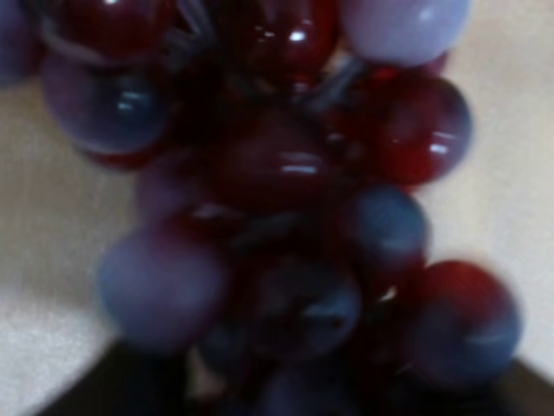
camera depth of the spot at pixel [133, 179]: 11.9 centimetres
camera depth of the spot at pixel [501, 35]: 11.8 centimetres
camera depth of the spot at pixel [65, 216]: 12.0 centimetres
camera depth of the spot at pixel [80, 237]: 12.2 centimetres
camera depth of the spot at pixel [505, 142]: 12.7 centimetres
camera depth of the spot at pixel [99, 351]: 10.5 centimetres
